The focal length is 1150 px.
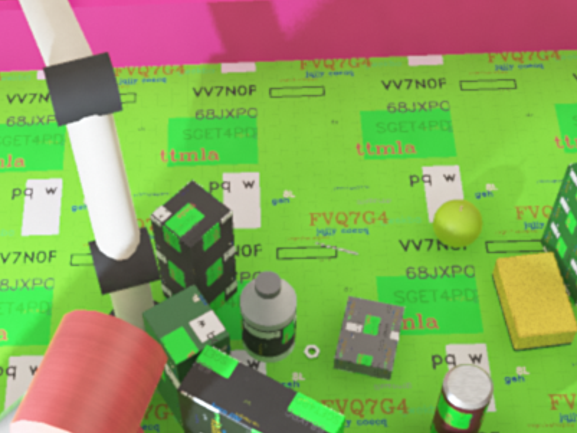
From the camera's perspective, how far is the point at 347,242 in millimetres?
1488

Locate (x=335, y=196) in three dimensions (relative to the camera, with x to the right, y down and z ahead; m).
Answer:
(0.062, -0.027, 1.527)

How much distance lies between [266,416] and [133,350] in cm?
23.5

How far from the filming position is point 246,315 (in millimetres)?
1317

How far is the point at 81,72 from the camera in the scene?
1103 mm

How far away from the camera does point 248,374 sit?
1.152m

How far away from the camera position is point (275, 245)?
1.484 meters

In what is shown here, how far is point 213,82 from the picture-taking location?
5.362 feet

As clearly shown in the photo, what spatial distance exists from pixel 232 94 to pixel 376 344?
17.65 inches

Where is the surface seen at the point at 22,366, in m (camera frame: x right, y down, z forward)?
(-0.326, 0.183, 1.385)

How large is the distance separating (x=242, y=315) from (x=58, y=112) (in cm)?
35.9

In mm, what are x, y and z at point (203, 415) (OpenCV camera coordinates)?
(-86, 202, 1159)

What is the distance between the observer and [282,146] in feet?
5.160

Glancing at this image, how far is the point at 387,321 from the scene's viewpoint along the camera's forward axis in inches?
54.82

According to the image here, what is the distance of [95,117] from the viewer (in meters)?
1.125
